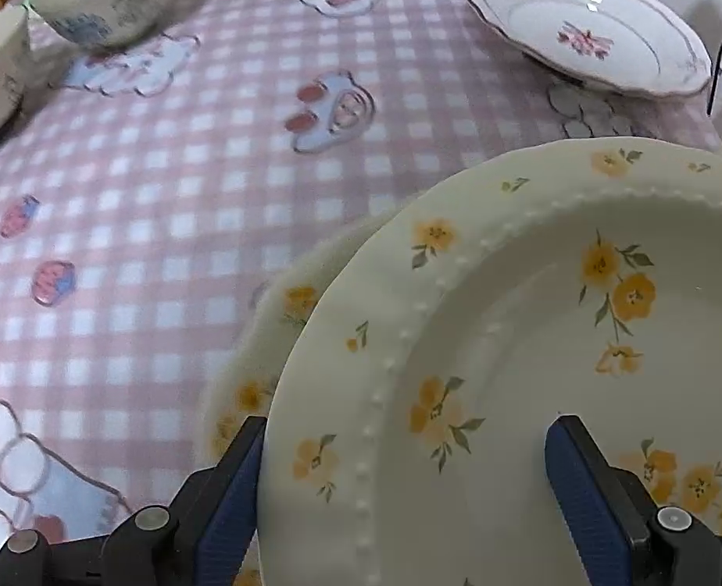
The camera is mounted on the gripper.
Operator: Can you tell me which is farther away, the point at <342, 203> or the point at <494, 330>?
Robot: My answer is the point at <342, 203>.
Operator: Now determine: the point at <198, 195> or the point at <383, 12>, which is farther from the camera?
Robot: The point at <383, 12>.
Operator: Estimate depth: the point at <627, 536>. (Unit: m)
Robot: Roughly 0.065 m.
Operator: Of the point at <535, 159> and the point at <697, 63>, which sits deeper in the scene?
Robot: The point at <697, 63> is further away.
